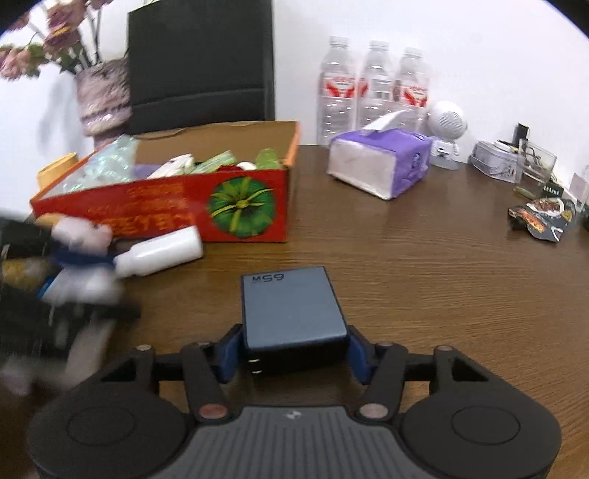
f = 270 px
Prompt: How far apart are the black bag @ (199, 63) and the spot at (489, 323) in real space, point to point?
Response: 48.4 cm

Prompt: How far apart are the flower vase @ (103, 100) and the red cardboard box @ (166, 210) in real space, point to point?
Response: 37.4 cm

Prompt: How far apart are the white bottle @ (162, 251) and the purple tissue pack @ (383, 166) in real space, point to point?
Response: 24.7 cm

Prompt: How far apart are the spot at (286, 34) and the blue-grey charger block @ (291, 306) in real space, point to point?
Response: 49.6 cm

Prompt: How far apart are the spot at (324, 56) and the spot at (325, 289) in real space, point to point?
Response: 46.8 cm

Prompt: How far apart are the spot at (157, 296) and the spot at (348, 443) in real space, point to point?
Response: 18.6 cm

